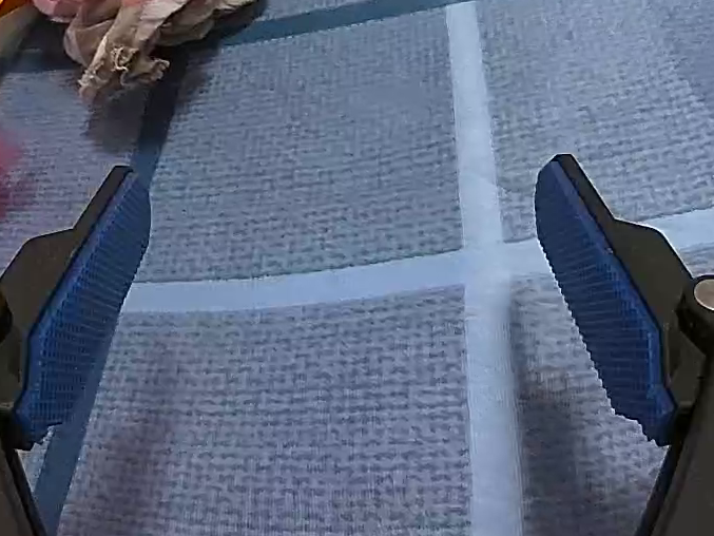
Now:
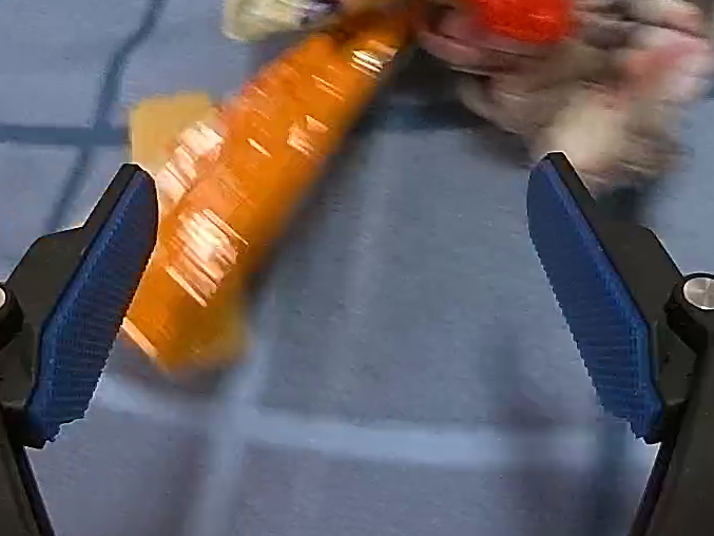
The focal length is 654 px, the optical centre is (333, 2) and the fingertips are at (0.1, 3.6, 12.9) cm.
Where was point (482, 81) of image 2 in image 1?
[66, 27]
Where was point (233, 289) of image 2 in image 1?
out of view
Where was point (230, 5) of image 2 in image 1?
out of view
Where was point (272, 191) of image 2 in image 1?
out of view
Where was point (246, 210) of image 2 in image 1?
out of view
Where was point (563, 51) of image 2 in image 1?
out of view
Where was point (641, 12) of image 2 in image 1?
out of view
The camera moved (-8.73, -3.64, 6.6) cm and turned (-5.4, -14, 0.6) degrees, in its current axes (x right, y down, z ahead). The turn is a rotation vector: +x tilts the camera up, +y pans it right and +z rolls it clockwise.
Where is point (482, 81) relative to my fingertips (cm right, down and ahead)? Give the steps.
Same point in image 1: (66, 27)
Lens distortion: too large to triangulate
Depth: about 19.6 cm
Right of the camera = (x - centre x) * depth / focal length = (482 - 333) * 19.6 / 654 = 4.5 cm
Down from the camera = (y - centre y) * depth / focal length = (81 - 2) * 19.6 / 654 = 2.4 cm
Offset = (right, down, depth) - fingertips = (4.5, 2.4, 19.6) - (0.1, 3.6, 12.9) = (4.4, -1.2, 6.7) cm
Between the fingers? no
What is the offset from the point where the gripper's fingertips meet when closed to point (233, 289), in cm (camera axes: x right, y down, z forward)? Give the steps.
Same point in image 1: out of view, so can't triangulate
Depth: about 16.9 cm
Right of the camera: about -2.8 cm
Down from the camera: about 8.1 cm
Offset = (right, down, depth) - fingertips = (-2.8, 8.1, 16.9) - (0.1, 3.6, 12.9) = (-2.9, 4.5, 4.0) cm
Between the fingers? no
